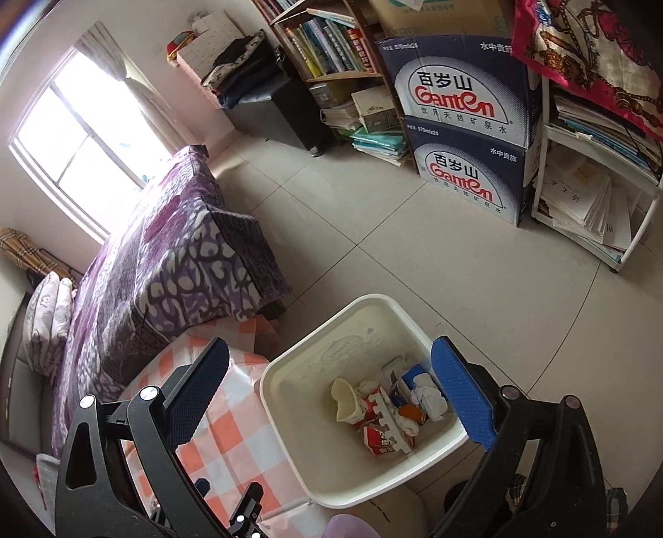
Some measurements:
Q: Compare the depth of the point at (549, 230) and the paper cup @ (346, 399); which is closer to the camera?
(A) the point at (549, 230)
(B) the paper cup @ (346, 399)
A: B
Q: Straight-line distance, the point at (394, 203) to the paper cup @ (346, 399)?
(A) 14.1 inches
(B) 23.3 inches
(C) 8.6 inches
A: B
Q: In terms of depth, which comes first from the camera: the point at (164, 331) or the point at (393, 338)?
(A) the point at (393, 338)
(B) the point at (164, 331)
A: A
